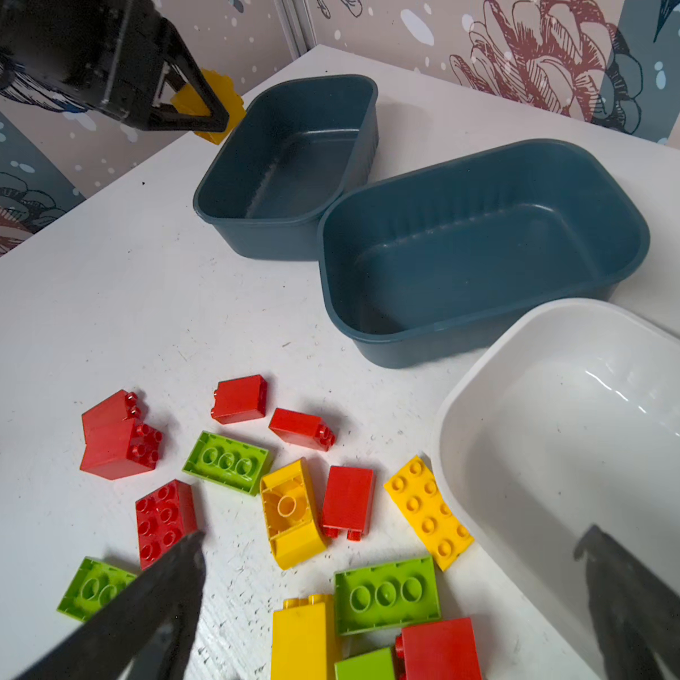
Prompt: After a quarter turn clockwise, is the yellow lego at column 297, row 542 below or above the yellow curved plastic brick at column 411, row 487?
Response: Above.

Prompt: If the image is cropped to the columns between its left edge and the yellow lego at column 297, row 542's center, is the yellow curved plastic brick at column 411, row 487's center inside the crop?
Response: No.

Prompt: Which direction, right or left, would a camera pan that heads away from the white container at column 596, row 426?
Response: Left.

